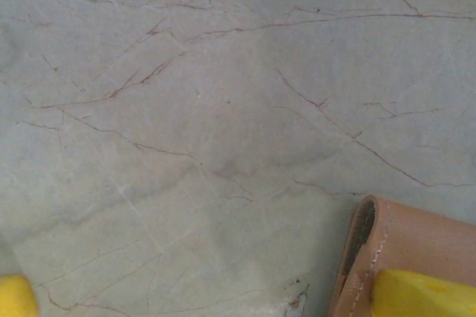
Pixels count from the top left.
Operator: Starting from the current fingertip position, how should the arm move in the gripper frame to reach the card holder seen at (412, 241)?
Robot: right 2.3 inches, up 0.5 inches and forward 0.2 inches
